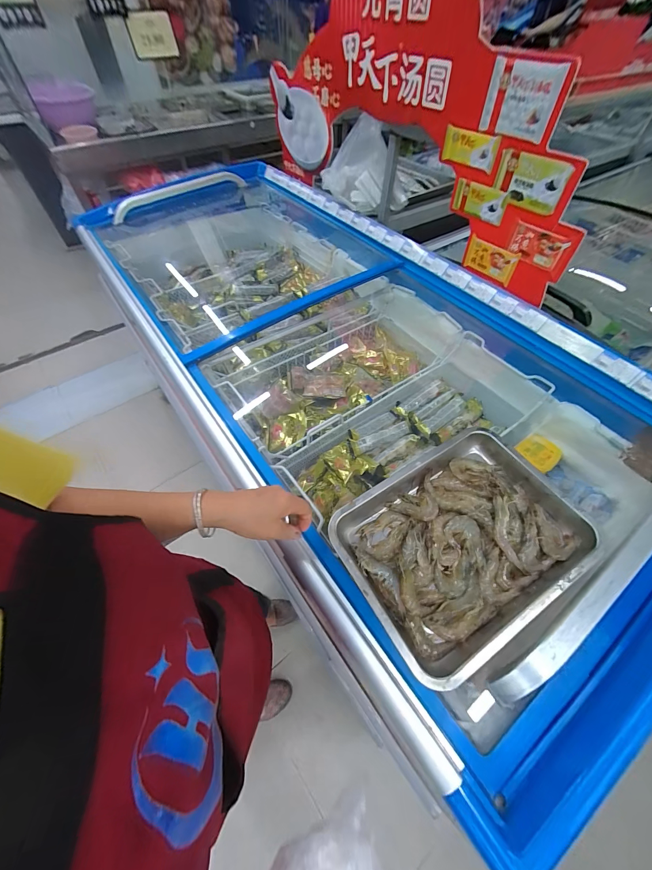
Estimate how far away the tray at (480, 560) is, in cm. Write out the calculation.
Edge pixels: (391, 640), (578, 511)
Actual size ≈ 37.0 cm
Size in pixels = sqrt((578 - 391)^2 + (640 - 511)^2) = 227 px
Focal length ≈ 320 px
Distance = focal length * actual size / size in pixels = 320 * 37.0 / 227 = 52.2 cm
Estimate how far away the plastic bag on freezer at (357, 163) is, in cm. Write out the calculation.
Edge pixels: (380, 123), (331, 195)
Actual size ≈ 29.4 cm
Size in pixels = sqrt((380 - 331)^2 + (195 - 123)^2) = 87 px
Distance = focal length * actual size / size in pixels = 320 * 29.4 / 87 = 108.1 cm
